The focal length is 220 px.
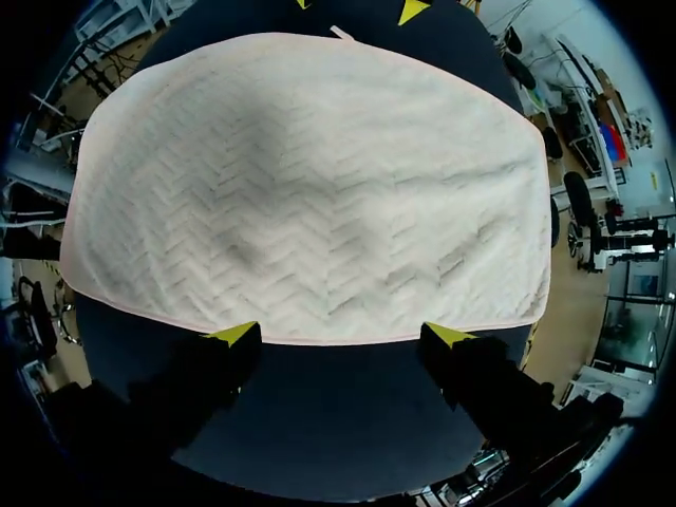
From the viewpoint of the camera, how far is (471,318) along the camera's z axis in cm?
19.8

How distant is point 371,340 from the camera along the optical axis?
0.595 ft

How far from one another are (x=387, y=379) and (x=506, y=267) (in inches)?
7.13

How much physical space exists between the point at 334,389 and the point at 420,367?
0.09 metres

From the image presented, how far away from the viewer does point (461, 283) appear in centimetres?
19.5

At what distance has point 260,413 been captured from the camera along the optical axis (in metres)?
0.17

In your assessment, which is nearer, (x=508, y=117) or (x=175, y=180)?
(x=175, y=180)

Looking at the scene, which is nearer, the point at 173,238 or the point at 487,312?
the point at 173,238

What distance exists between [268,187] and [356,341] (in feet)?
0.49

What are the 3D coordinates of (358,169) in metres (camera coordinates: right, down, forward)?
(0.013, -0.071, 0.185)

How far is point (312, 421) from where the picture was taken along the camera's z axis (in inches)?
6.85

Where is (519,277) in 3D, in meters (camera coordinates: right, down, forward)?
(0.217, 0.032, 0.211)

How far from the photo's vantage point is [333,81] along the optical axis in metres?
0.18

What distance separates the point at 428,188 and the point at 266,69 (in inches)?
8.57

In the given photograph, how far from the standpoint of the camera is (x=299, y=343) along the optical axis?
0.17 m

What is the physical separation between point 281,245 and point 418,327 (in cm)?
14.1

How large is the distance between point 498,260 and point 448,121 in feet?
0.55

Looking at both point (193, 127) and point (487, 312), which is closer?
point (193, 127)

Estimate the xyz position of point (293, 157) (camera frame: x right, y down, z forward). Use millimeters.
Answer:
(-43, -80, 176)

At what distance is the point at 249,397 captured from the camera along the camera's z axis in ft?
0.55

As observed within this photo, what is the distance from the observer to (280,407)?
0.559 feet
